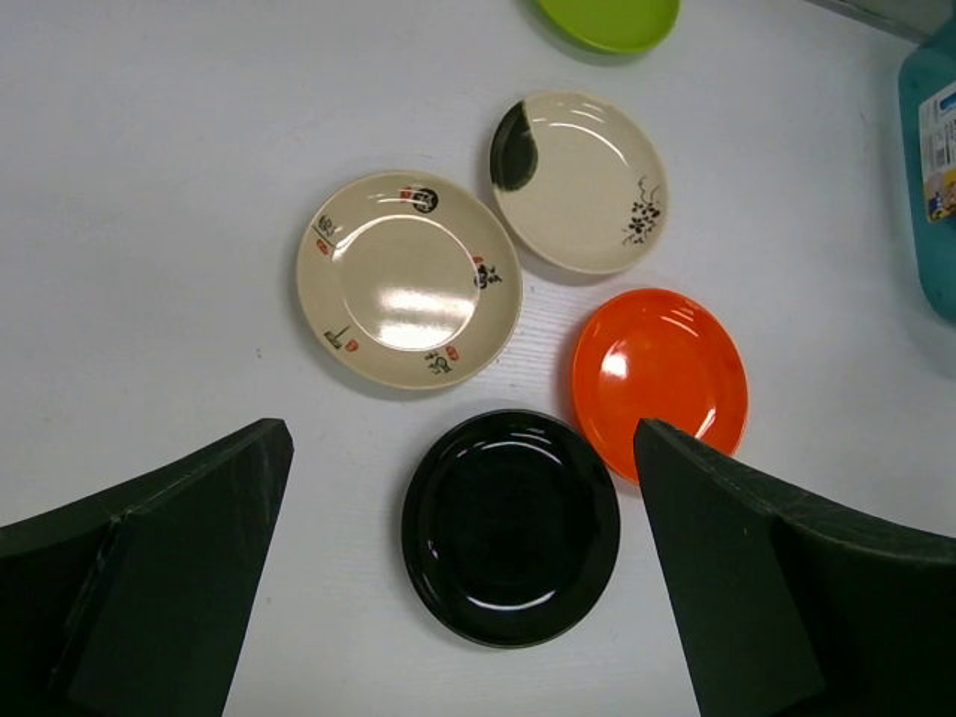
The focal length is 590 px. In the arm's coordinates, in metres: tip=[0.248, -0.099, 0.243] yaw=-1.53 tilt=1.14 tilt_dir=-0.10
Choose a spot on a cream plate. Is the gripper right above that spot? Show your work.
Cream plate: pixel (578, 179)
Where the gripper would land: (361, 475)
Error right in the image ≈ 0.157 m
Error up in the image ≈ 0.229 m
Image right, in the arm's axes = (cos(yaw), sin(yaw)) = (cos(-1.53), sin(-1.53)) = (0.041, -0.999)
Image up, in the arm's axes = (-sin(yaw), cos(yaw)) = (0.999, 0.041)
Move = error right × image right + error up × image up = 0.157 × (0.041, -0.999) + 0.229 × (0.999, 0.041) = (0.235, -0.147) m
Goal = tip + move = (0.248, -0.099) + (0.235, -0.147) = (0.483, -0.246) m
Distance to move = √(0.235² + (-0.147)²) = 0.277 m
Lined up (within 0.02 m)? 0.277 ≥ 0.02, so no
